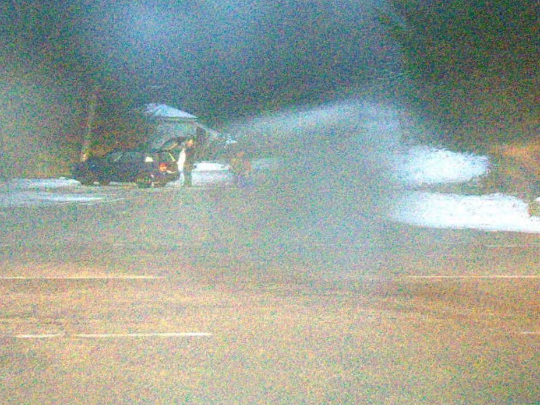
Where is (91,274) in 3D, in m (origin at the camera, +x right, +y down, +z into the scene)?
(-2.09, 0.81, 11.01)

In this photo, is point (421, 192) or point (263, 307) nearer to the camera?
point (263, 307)

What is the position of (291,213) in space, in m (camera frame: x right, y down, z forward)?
(0.52, 0.26, 23.05)

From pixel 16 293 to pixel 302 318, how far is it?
3050 mm

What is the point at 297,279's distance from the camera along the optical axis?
429 inches

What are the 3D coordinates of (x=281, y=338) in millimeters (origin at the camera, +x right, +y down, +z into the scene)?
(91, 1045, 7728)

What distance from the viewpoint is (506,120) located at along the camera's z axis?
3589 centimetres

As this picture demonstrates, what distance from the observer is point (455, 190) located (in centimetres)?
3555

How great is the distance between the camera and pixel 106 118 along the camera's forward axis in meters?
42.1

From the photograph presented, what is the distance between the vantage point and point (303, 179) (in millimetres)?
42480

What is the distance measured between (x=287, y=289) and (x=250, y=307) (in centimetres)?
134

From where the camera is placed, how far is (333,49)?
65998 mm

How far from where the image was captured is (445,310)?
9000 mm

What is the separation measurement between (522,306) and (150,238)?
7.94 m

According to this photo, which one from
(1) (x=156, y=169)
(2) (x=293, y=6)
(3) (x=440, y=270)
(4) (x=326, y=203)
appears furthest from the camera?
(2) (x=293, y=6)

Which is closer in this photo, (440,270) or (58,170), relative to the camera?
(440,270)

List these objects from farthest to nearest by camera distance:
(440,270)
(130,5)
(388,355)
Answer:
(130,5) > (440,270) > (388,355)

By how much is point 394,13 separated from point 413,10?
815 millimetres

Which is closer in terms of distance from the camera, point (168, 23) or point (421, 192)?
point (421, 192)

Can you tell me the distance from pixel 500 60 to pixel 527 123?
12.2 feet

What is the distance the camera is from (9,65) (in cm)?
3696

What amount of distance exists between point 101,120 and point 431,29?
1468 centimetres

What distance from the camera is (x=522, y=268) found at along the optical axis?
12212 mm
